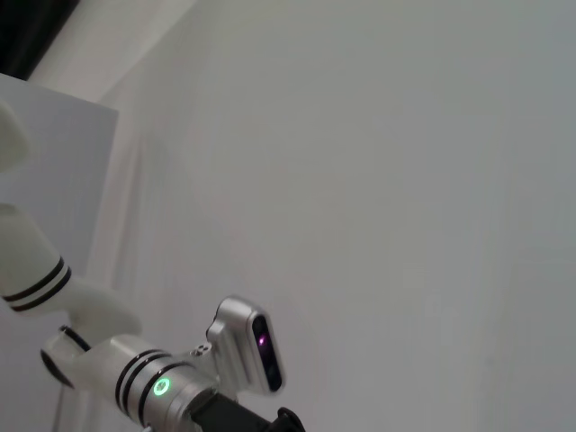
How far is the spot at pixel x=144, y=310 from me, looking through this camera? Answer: Roughly 144.8 centimeters
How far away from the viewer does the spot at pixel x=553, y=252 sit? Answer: Roughly 58.8 centimeters
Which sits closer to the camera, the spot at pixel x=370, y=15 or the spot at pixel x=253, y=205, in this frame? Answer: The spot at pixel x=370, y=15
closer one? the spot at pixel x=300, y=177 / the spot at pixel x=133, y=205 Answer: The spot at pixel x=300, y=177
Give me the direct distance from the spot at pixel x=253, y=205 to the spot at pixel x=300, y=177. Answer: Roughly 15.5 centimeters
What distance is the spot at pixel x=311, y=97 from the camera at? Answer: Roughly 101.7 centimeters
